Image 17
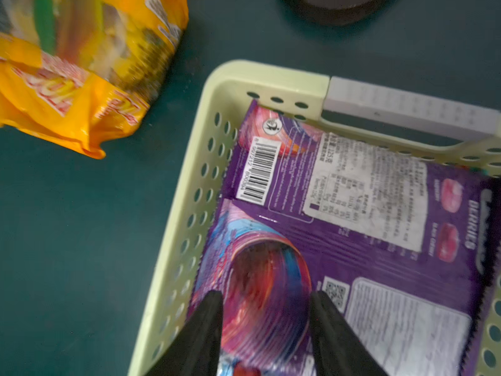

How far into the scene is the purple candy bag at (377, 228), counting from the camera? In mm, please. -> 108
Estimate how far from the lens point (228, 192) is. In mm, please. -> 130
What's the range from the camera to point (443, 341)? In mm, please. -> 99
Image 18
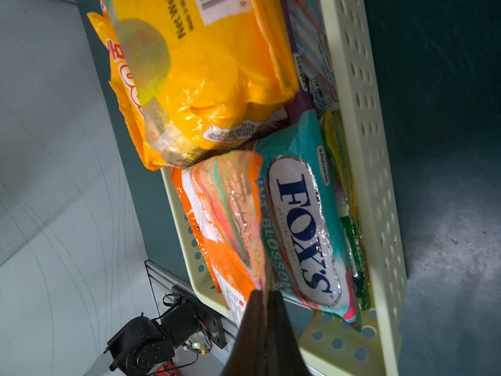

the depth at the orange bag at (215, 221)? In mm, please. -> 120
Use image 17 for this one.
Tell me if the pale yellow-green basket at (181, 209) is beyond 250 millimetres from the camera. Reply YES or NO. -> NO.
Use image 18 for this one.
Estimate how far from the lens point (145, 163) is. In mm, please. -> 188
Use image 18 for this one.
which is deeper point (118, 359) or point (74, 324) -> point (74, 324)
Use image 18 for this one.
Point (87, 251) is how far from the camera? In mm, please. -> 611
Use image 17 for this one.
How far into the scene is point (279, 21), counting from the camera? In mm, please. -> 201
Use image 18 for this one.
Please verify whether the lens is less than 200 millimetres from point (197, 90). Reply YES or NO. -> YES.
